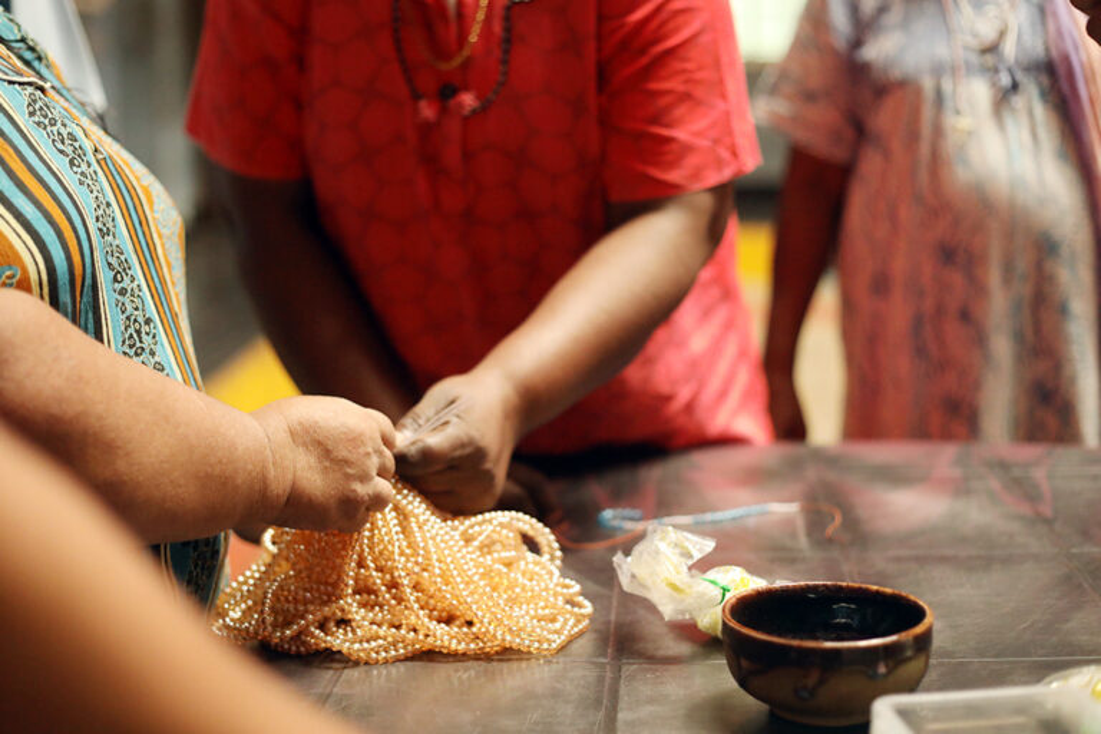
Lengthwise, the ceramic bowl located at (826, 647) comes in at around twelve centimetres.
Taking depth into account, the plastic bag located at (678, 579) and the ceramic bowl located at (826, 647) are eighteen centimetres apart.
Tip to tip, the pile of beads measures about twenty-three centimetres.
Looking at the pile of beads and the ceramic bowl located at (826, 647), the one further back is the pile of beads.
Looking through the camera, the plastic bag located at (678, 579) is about one hundred twenty-two centimetres away.
